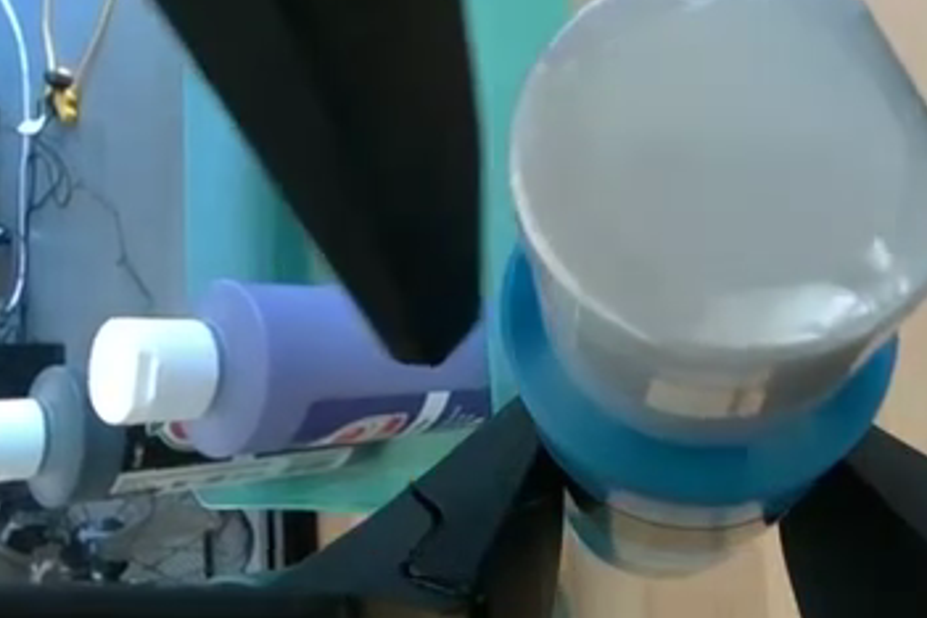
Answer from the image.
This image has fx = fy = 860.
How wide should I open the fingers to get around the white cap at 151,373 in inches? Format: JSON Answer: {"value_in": 1.3}
